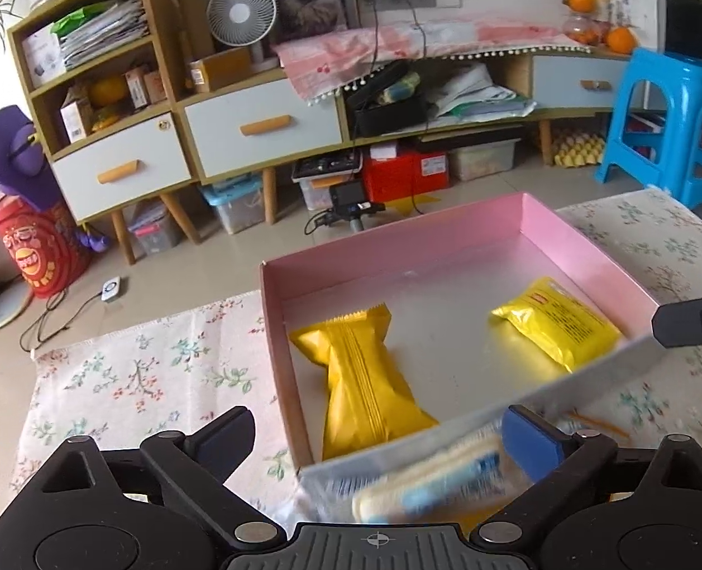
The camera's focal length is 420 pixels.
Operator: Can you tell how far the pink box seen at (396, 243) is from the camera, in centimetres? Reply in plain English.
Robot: Measured from the camera, the pink box seen at (396, 243) is 36.1 centimetres away.
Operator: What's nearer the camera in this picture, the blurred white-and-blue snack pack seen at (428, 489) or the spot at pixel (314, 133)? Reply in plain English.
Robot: When the blurred white-and-blue snack pack seen at (428, 489) and the spot at pixel (314, 133) are compared by distance to the camera, the closer is the blurred white-and-blue snack pack seen at (428, 489).
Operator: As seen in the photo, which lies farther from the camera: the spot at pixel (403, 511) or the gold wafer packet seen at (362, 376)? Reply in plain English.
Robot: Between the spot at pixel (403, 511) and the gold wafer packet seen at (362, 376), the object deeper in the scene is the gold wafer packet seen at (362, 376).
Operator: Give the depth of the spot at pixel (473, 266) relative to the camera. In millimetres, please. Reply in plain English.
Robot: In this image, the depth of the spot at pixel (473, 266) is roughly 360 millimetres.
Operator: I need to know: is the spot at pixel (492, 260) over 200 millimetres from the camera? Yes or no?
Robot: yes
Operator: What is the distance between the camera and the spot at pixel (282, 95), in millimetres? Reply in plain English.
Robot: Looking through the camera, the spot at pixel (282, 95) is about 920 millimetres away.
